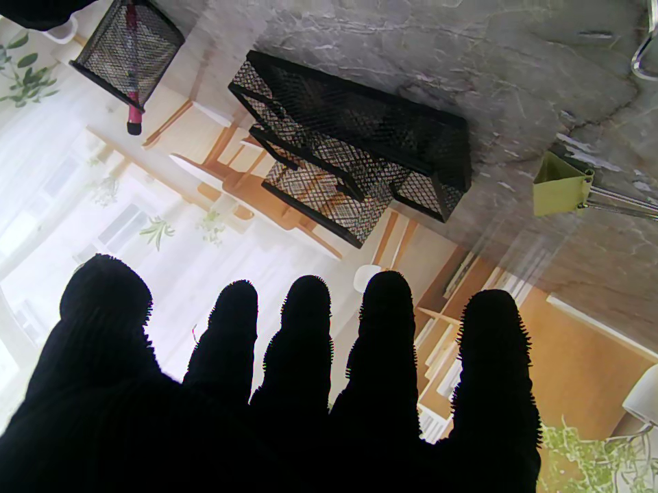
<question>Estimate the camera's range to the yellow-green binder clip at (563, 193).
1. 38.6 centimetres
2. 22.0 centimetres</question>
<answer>2</answer>
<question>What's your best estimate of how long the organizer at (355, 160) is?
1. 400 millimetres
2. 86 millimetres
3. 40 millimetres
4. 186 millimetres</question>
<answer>4</answer>
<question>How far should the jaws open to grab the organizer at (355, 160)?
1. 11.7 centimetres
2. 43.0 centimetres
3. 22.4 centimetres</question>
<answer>1</answer>
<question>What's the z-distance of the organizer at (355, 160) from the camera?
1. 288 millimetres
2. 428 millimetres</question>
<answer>1</answer>
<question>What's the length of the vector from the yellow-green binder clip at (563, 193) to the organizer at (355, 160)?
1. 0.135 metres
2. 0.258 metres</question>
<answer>1</answer>
